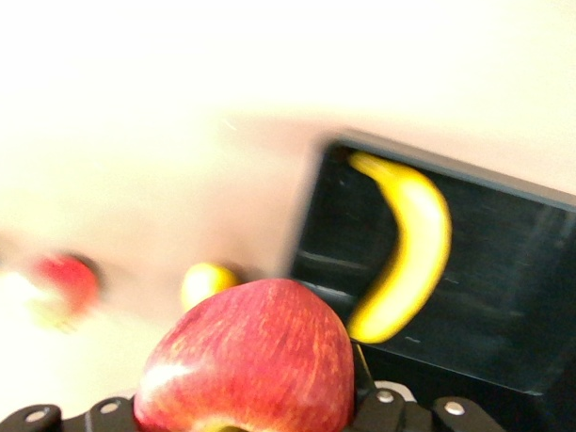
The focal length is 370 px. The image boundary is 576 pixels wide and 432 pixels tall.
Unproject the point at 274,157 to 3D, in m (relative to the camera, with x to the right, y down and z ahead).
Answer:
(-0.013, -0.054, 0.339)

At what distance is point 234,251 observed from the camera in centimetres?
38.5

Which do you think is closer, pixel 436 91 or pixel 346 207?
pixel 436 91

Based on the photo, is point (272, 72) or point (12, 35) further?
point (12, 35)

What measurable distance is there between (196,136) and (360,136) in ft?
0.494

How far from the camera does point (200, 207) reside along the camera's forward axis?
371 mm

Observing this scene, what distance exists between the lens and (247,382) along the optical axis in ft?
0.299

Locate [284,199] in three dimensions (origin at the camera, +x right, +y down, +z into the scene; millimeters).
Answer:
(-3, -16, 354)

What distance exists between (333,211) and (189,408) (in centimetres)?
27.1

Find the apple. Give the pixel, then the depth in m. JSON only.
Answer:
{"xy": [248, 361], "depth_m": 0.094}

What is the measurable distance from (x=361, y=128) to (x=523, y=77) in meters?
0.129

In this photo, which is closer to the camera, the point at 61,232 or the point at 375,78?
the point at 375,78

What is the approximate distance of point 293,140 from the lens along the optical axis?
1.084 feet

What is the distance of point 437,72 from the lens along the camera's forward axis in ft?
0.955

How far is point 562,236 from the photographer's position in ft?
1.063

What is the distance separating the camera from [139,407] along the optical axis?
10.0 cm

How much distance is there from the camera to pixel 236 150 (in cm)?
34.2

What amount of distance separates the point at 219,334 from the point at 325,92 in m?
0.256
